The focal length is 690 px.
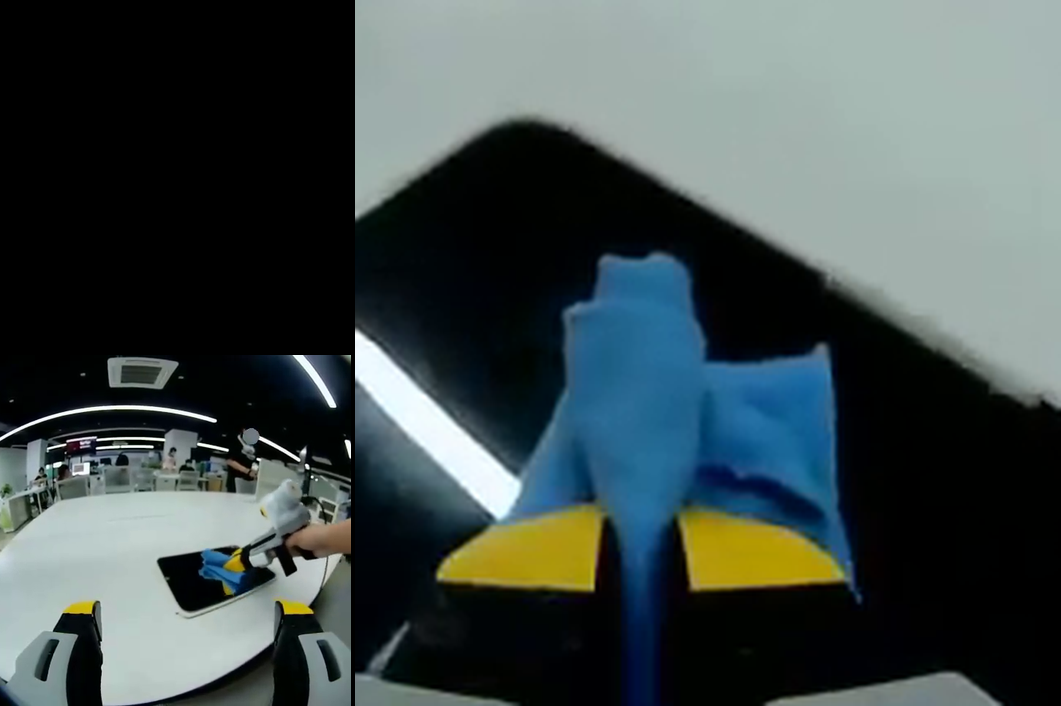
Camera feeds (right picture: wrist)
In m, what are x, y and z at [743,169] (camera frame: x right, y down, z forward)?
(0.012, -0.057, 0.213)

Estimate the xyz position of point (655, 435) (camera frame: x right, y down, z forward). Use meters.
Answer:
(-0.009, 0.015, 0.122)

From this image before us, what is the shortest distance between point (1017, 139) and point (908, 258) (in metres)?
0.084

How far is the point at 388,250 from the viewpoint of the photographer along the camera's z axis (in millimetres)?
178

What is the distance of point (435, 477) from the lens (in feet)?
0.467

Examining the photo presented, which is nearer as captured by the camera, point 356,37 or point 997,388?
point 997,388

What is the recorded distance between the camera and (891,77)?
25.0cm

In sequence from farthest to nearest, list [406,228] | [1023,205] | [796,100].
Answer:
1. [796,100]
2. [1023,205]
3. [406,228]

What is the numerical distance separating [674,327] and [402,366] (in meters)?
0.072

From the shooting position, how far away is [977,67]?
0.260 m

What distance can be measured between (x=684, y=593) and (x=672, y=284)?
0.072m

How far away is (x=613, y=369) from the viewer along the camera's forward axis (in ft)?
0.424

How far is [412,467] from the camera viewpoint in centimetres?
14.3

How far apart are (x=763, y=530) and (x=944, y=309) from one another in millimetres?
104

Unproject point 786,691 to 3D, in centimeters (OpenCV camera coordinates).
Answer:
(1.0, 3.7, 7.0)

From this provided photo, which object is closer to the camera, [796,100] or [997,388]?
[997,388]

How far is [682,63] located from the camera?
0.815ft

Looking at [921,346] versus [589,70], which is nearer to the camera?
[921,346]

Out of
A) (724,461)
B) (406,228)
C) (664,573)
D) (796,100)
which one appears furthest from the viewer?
(796,100)

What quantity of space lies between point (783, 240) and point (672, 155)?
0.163 feet

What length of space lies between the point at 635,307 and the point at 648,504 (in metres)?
0.041

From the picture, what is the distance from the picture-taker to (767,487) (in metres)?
0.128

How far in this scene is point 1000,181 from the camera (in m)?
0.218
